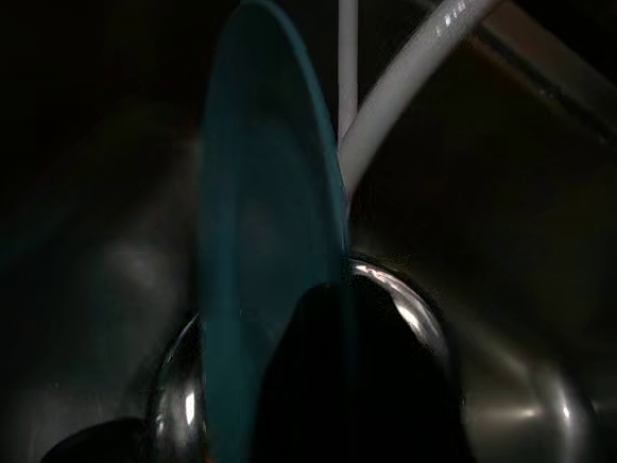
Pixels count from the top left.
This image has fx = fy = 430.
In the depth comparison of point (68, 161) and point (149, 228), the closer one is point (68, 161).
The scene depth at point (178, 298) is 0.294 m.
Between point (87, 151) and point (178, 298), the distance is 0.111 m.
Point (166, 195) has a depth from the camera of 0.293 m.
The picture puts point (578, 374) at a depth of 0.298 m.
The scene depth at point (87, 151) is 0.264 m.
Point (88, 230) sits 0.288 m from the camera.
The distance of point (578, 374) from point (88, 230) is about 0.350 m.
